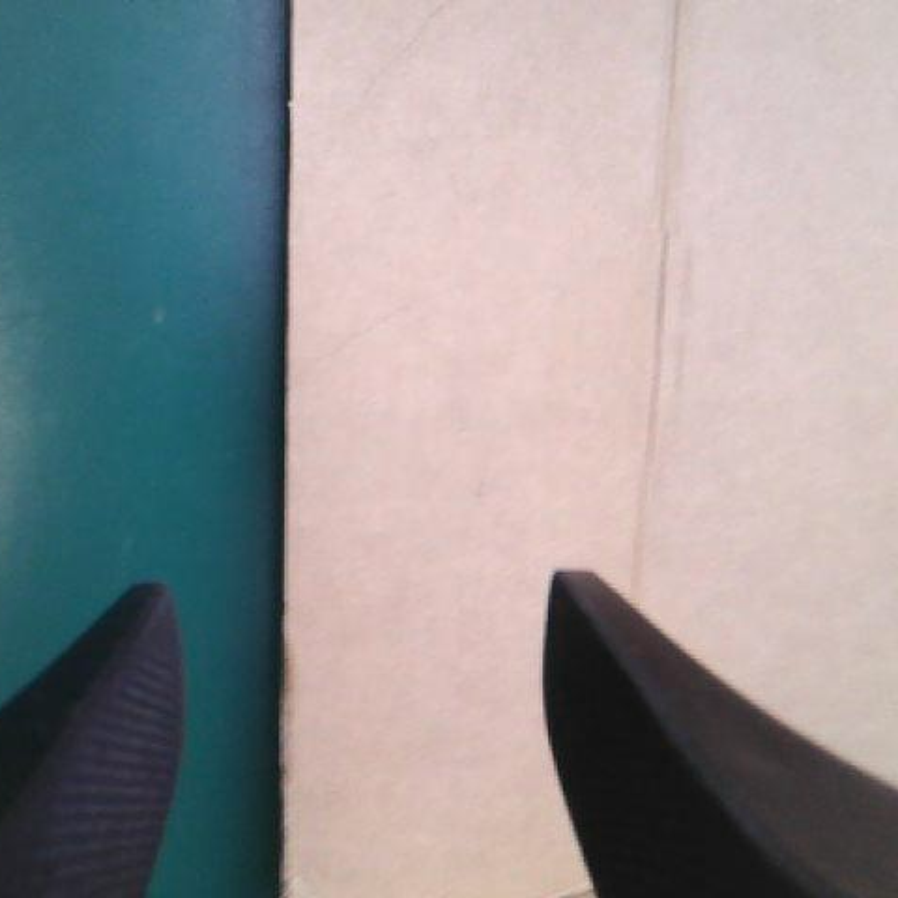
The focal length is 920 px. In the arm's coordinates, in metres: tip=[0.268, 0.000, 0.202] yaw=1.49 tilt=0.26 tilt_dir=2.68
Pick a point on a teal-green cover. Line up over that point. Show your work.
Teal-green cover: at (6, 279)
Spot straight below the gripper: (312, 466)
Offset right in the image ≈ -0.074 m
Offset up in the image ≈ 0.051 m
Image right, in the arm's axes = (cos(yaw), sin(yaw)) = (cos(1.49), sin(1.49)) = (0.081, 0.997)
Image up, in the arm's axes = (-sin(yaw), cos(yaw)) = (-0.997, 0.081)
Move = offset right * image right + offset up * image up = -0.074 * (0.081, 0.997) + 0.051 * (-0.997, 0.081) = (-0.057, -0.070) m
New position = tip + move = (0.268, 0.000) + (-0.057, -0.070) = (0.211, -0.070) m
Length of the move = sqrt((-0.057)^2 + (-0.070)^2) = 0.090 m
Lined up before the move (within 0.02 m)? 0.090 >= 0.02, so no
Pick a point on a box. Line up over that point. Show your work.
Box: at (511, 279)
Spot straight below the gripper: (312, 466)
Offset right in the image ≈ 0.054 m
Offset up in the image ≈ 0.048 m
Image right, in the arm's axes = (cos(yaw), sin(yaw)) = (cos(1.49), sin(1.49)) = (0.081, 0.997)
Image up, in the arm's axes = (-sin(yaw), cos(yaw)) = (-0.997, 0.081)
Move = offset right * image right + offset up * image up = 0.054 * (0.081, 0.997) + 0.048 * (-0.997, 0.081) = (-0.043, 0.058) m
New position = tip + move = (0.268, 0.000) + (-0.043, 0.058) = (0.225, 0.058) m
Length of the move = sqrt((-0.043)^2 + 0.058^2) = 0.072 m
Lined up before the move (within 0.02 m)? 0.072 >= 0.02, so no
